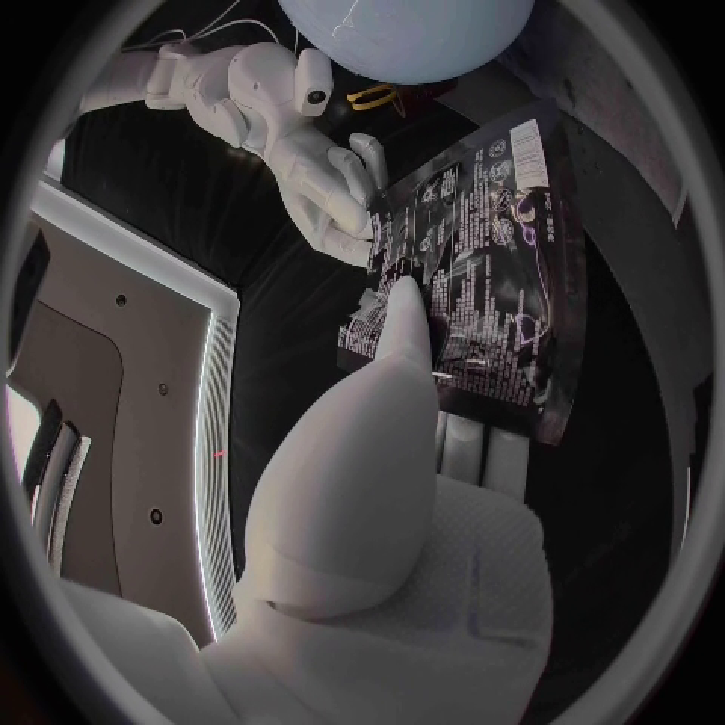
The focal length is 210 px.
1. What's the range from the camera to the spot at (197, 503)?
~79.7 cm.
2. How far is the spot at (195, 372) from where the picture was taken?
~101.5 cm.
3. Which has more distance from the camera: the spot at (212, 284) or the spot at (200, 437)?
The spot at (212, 284).
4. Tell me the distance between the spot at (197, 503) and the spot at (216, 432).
~35.7 cm.
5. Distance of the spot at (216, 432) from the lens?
~100.8 cm.
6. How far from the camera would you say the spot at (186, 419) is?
~90.1 cm.
